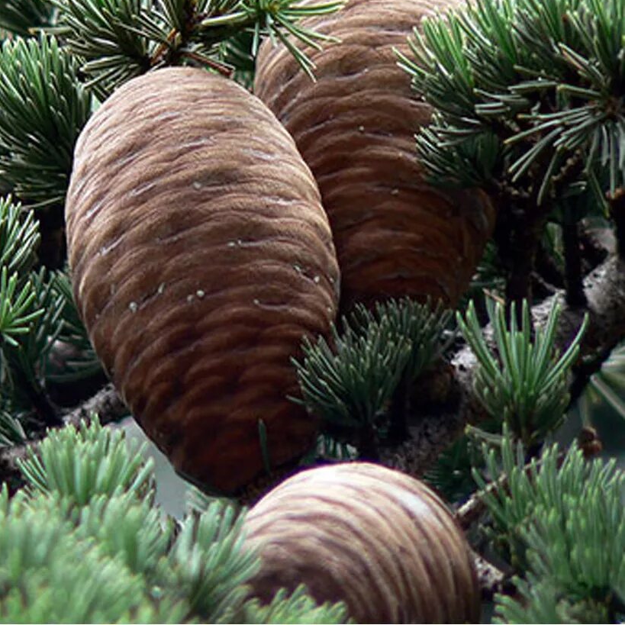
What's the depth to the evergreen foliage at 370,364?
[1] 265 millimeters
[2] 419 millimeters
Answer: 2
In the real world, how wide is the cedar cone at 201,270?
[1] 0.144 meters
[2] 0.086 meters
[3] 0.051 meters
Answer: 3
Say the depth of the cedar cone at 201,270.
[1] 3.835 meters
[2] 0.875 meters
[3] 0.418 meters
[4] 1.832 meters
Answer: 3
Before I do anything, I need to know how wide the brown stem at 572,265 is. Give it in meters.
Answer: 0.004 meters
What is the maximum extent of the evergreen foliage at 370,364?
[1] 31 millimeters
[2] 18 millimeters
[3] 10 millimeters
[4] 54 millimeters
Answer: 1
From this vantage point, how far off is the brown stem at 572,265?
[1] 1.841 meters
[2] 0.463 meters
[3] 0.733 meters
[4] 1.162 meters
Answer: 2
